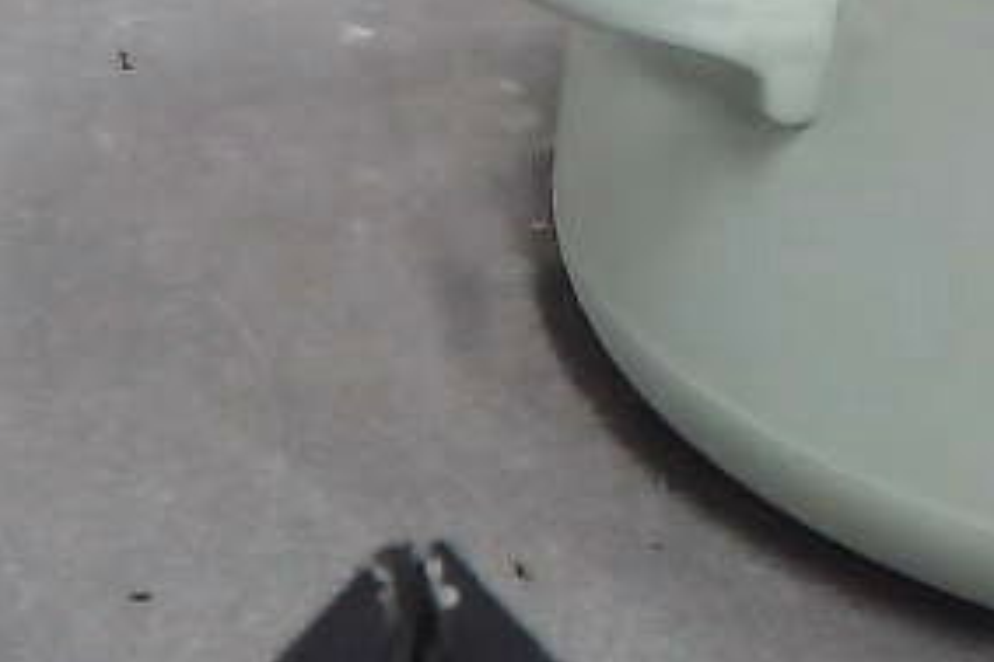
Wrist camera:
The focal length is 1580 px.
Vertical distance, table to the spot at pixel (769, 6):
11.8 cm
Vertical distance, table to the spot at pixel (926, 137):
10.2 cm
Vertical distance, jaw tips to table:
11.8 cm
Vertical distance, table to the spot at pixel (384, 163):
0.0 cm
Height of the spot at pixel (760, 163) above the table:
8.7 cm
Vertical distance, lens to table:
21.1 cm
